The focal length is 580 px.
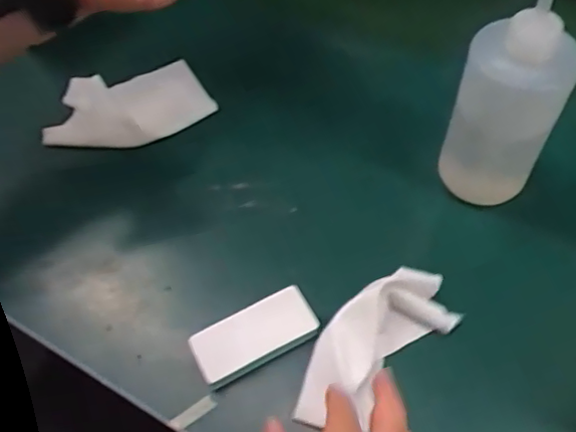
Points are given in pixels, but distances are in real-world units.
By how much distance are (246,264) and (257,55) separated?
0.33 m

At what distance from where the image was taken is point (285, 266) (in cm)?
55.4

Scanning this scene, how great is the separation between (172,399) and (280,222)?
17.8cm

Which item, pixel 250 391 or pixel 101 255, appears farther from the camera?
pixel 101 255

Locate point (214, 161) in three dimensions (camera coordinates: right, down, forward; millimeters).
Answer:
(-67, -50, 528)

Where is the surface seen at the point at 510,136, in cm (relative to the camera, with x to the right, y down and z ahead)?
(16.4, -5.9, 42.5)

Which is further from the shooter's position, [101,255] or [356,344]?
[101,255]

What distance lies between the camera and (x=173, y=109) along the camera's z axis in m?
0.55

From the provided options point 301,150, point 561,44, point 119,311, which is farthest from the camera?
point 301,150

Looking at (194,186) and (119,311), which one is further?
(194,186)

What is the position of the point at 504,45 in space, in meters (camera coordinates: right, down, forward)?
(0.148, -0.117, 0.396)

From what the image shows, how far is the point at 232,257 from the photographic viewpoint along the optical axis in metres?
0.54

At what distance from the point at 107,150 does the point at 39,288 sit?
0.14 metres

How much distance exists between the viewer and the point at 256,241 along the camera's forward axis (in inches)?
20.89

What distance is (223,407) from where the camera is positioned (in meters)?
0.41

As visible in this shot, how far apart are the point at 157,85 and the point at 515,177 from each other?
34.4cm

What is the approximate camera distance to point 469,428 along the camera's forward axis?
1.396ft

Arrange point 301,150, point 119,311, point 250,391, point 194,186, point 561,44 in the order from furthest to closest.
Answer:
point 301,150, point 194,186, point 119,311, point 250,391, point 561,44

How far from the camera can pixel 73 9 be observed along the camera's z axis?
0.45 meters

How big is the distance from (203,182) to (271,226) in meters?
0.07

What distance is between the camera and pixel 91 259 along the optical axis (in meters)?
0.50

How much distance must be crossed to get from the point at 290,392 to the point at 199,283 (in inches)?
6.84

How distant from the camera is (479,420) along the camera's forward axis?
0.43 meters
